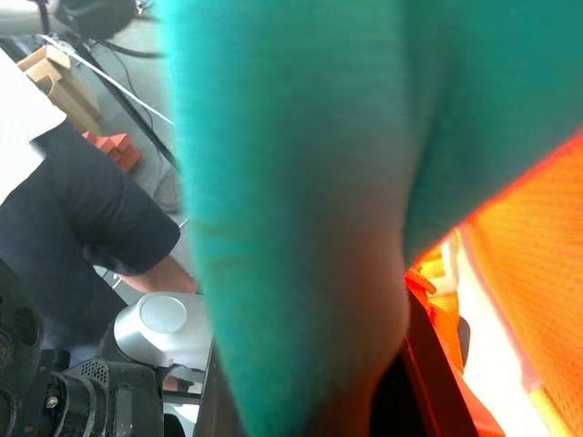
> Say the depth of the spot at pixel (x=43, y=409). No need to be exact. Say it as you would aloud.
Twenty-six centimetres.
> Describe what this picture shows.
A blurry teal fabric fills the middle of the view close to the camera, with bright orange material on the right and, on the left, a person in dark shorts near some robotic equipment.
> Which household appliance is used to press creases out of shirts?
An iron
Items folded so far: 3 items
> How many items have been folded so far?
3 items
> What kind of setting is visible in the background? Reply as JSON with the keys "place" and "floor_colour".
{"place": "indoor room or workspace", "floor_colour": "grey"}
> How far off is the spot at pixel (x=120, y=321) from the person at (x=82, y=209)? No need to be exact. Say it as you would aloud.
Thirty-two centimetres.
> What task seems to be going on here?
Handling fabric or clothing
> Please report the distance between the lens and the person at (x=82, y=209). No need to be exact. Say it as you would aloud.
Sixty-four centimetres.
